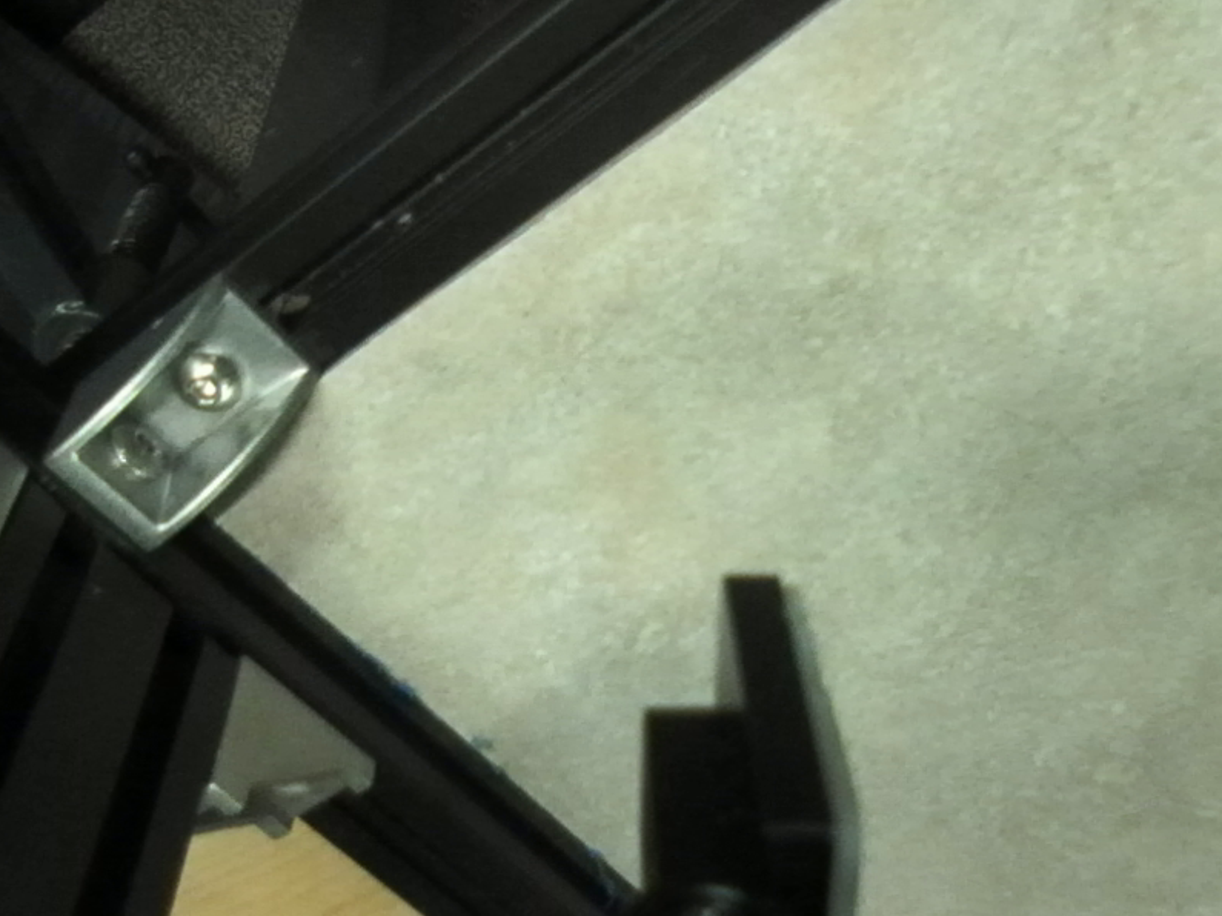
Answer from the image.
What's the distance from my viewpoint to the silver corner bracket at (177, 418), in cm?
~22.6 centimetres
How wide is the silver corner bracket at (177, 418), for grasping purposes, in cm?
~2.0 centimetres
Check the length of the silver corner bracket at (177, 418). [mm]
~35 millimetres
